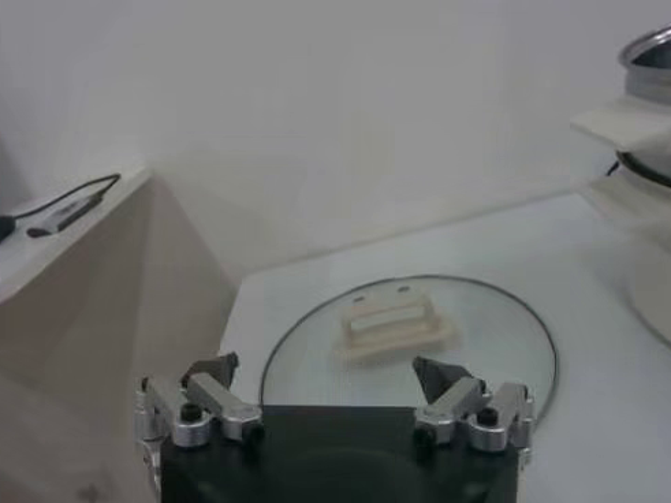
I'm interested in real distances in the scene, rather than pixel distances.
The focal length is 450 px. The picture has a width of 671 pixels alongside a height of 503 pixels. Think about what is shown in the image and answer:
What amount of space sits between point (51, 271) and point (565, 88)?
0.776m

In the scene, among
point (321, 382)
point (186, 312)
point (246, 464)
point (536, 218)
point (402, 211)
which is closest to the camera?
point (246, 464)

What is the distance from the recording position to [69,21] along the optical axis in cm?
53.0

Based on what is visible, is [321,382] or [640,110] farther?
[321,382]

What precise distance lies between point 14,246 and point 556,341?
0.511 m

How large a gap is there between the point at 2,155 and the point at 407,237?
585 mm

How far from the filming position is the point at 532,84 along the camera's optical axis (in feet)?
1.906

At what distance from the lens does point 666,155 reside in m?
0.306

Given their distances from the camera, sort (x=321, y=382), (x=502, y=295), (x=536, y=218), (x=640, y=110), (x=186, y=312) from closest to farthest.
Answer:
1. (x=640, y=110)
2. (x=321, y=382)
3. (x=502, y=295)
4. (x=536, y=218)
5. (x=186, y=312)

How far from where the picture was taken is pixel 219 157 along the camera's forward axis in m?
0.611

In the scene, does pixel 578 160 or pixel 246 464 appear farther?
pixel 578 160

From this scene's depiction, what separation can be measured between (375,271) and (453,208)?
0.157 meters

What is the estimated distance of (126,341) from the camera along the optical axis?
0.735 meters

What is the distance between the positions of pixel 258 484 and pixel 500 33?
58.4cm

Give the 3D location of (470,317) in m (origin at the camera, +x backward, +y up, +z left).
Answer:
(-0.465, -0.067, -0.137)

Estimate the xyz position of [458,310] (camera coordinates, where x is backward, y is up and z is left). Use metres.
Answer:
(-0.478, -0.062, -0.128)

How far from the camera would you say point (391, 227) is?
0.664 meters

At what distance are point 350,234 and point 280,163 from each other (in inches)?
5.74

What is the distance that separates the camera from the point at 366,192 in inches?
25.18

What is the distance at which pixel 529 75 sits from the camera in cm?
57.7

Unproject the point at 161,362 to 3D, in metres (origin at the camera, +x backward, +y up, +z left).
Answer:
(-0.754, -0.191, 0.299)

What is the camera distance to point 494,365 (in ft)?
1.316

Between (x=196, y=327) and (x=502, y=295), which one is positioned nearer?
(x=502, y=295)
